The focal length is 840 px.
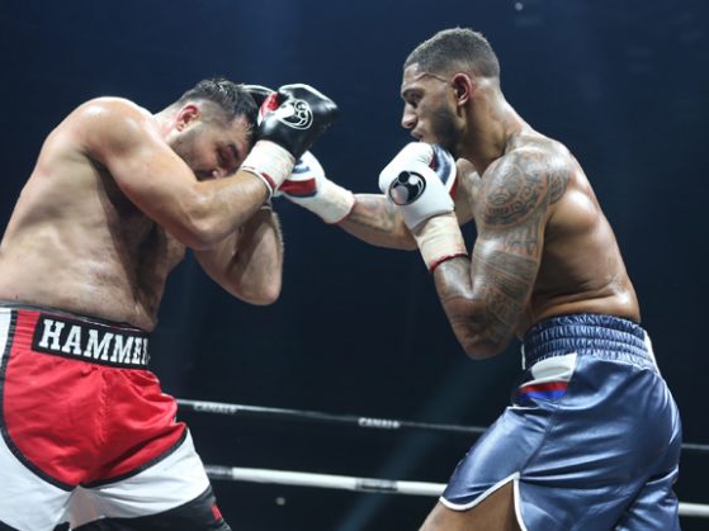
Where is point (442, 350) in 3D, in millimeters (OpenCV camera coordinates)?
(400, 388, 3853)

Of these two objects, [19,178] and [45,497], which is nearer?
[45,497]

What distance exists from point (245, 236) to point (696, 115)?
2.83 meters

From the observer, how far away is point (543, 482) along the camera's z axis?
5.22ft

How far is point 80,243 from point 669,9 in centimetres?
343

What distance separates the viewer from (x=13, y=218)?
171cm

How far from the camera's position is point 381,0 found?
12.8 feet

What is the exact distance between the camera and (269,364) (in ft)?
12.1

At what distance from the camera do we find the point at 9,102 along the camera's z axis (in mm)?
3497

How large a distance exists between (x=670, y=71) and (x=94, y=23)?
2696 mm

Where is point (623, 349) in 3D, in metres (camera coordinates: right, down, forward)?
(0.54, 0.17, 1.71)

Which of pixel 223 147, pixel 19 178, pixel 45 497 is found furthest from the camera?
pixel 19 178

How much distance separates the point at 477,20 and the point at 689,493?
7.86 ft

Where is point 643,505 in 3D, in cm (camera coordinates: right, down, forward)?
(56, 47, 165)

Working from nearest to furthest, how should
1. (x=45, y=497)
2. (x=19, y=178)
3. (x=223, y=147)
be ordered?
(x=45, y=497), (x=223, y=147), (x=19, y=178)

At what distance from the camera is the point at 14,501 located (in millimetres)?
1507

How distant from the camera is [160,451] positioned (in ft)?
5.74

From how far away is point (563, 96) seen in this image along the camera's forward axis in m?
4.04

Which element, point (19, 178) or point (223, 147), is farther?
point (19, 178)

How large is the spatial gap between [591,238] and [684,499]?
2595 millimetres

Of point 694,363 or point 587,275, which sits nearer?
point 587,275

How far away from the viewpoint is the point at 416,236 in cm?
191

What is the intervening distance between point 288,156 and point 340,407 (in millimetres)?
2023
